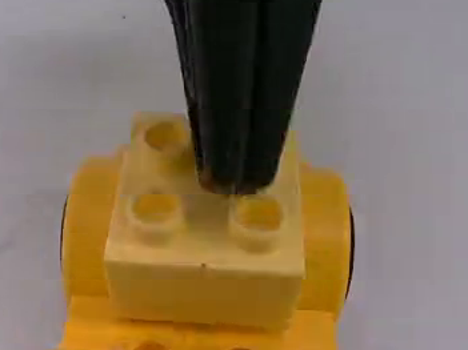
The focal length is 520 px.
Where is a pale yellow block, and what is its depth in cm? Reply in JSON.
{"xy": [203, 289], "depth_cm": 8.8}
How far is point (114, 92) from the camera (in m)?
0.172
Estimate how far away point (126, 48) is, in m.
0.187
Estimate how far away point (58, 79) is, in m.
0.176
